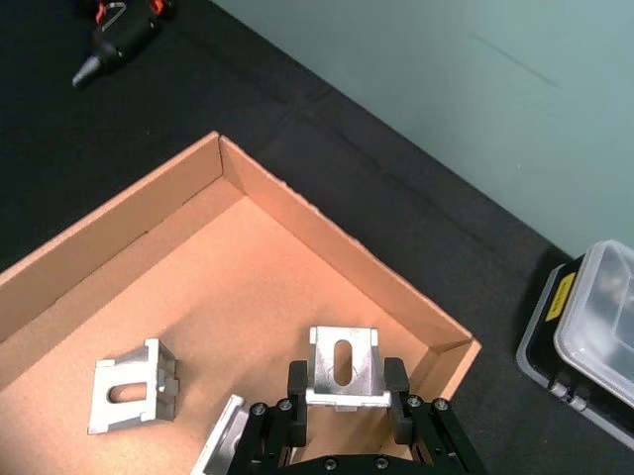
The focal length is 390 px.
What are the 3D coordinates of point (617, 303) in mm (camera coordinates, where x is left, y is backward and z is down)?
(-171, -219, 37)

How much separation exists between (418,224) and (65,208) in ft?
0.784

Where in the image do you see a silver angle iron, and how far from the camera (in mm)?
(344,365), 227 mm

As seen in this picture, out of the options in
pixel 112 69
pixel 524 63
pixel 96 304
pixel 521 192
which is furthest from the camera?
pixel 521 192

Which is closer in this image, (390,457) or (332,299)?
(390,457)

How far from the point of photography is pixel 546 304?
256 millimetres

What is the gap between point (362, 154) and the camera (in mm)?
307

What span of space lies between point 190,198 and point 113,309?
0.280ft

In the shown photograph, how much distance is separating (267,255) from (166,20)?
0.815ft

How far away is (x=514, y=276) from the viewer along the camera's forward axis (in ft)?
0.910

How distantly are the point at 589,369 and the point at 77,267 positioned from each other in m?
0.282

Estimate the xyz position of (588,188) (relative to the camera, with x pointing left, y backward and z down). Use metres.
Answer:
(-0.371, -0.527, -0.068)

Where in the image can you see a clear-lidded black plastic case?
(593,346)

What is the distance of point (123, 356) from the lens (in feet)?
0.667

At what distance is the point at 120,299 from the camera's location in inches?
8.86

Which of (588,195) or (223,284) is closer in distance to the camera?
(223,284)

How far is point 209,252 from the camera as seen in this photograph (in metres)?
0.248

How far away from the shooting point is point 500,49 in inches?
19.20

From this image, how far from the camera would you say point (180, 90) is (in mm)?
310
